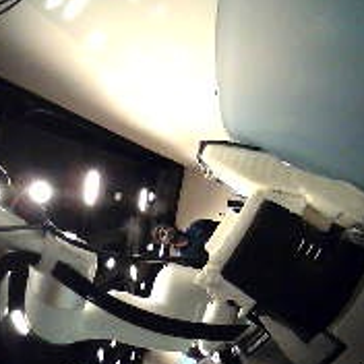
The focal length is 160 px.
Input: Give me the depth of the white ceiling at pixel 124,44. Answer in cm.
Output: approx. 82.6 centimetres
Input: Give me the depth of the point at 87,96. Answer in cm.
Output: approx. 164.2 centimetres
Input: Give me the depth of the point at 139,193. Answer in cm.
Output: approx. 413.8 centimetres
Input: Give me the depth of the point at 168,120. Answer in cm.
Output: approx. 202.1 centimetres
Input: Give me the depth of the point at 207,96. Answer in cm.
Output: approx. 132.3 centimetres
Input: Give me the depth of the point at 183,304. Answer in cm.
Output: approx. 23.7 centimetres
